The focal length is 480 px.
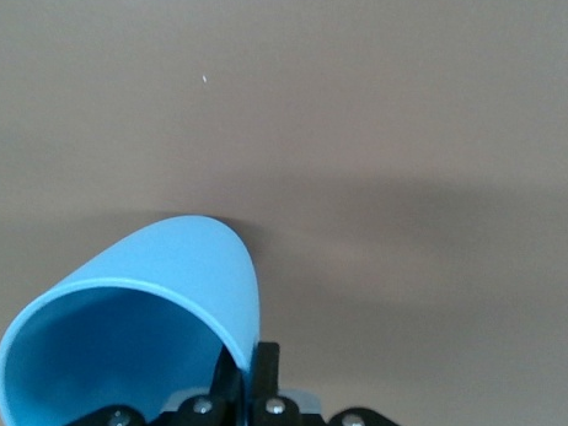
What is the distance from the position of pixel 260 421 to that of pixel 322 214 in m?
0.137

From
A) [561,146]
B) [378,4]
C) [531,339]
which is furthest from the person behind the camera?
[531,339]

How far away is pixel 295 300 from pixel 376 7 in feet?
0.488

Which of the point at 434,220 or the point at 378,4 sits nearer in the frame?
the point at 378,4

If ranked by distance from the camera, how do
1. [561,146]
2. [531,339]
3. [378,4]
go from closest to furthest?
1. [378,4]
2. [561,146]
3. [531,339]

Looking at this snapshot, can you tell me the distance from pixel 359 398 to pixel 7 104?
23.9 centimetres

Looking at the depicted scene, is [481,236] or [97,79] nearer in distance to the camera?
[97,79]

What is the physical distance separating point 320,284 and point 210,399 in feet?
0.442

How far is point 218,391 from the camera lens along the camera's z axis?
0.424 ft

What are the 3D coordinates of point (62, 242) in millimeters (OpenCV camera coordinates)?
(-113, 15, 242)

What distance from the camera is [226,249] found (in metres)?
0.196

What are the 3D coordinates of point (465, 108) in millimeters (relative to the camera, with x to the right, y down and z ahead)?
(85, -49, 222)

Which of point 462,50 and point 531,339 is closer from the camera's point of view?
point 462,50

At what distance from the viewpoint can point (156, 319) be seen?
0.214 m

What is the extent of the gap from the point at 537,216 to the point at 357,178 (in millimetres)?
95

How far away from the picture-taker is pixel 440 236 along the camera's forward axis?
0.242 metres

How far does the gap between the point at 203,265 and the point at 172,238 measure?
0.026 meters

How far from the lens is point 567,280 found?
0.822ft

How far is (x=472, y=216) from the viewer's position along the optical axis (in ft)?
0.785

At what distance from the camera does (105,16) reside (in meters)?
0.209

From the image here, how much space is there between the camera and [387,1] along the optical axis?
0.681ft

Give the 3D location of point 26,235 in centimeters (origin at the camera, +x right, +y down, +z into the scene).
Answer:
(-13.1, 1.1, 24.1)

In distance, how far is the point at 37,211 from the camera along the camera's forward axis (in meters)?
0.237
